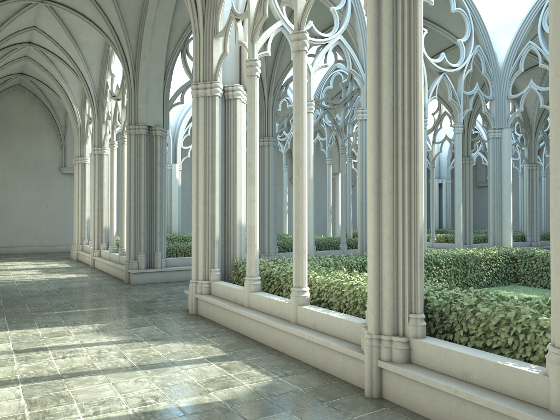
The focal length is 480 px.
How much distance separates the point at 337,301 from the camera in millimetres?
6085

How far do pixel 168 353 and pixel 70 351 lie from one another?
1266 millimetres

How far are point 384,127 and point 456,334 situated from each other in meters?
2.07

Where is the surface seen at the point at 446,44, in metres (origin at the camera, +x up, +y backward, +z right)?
(5.61, -16.39, 5.63)

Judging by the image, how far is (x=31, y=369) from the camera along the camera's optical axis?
5.42 m

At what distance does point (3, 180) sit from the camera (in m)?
22.0

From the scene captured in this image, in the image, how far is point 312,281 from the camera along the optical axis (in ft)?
21.4

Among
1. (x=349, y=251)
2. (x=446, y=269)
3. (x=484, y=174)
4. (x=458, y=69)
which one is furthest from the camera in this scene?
(x=484, y=174)

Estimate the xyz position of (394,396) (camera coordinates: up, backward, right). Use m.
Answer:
(-1.71, -4.44, 1.05)

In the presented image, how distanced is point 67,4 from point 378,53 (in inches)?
457

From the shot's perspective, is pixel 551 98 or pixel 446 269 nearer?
pixel 551 98

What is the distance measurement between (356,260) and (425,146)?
3.83m

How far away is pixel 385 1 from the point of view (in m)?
4.62

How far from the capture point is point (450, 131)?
31933 mm

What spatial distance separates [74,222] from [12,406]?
16355 millimetres

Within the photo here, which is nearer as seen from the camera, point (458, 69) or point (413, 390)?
point (413, 390)

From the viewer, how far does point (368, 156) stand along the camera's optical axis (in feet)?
15.3

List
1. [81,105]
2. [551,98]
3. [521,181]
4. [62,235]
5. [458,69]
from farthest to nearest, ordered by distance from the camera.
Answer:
[521,181]
[62,235]
[81,105]
[458,69]
[551,98]

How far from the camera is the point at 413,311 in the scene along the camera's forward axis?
178 inches

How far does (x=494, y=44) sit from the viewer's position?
14.1 m

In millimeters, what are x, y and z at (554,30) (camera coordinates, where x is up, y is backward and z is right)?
(1247, -3376, 1909)

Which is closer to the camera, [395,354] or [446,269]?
[395,354]

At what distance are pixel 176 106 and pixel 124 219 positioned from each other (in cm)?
1026
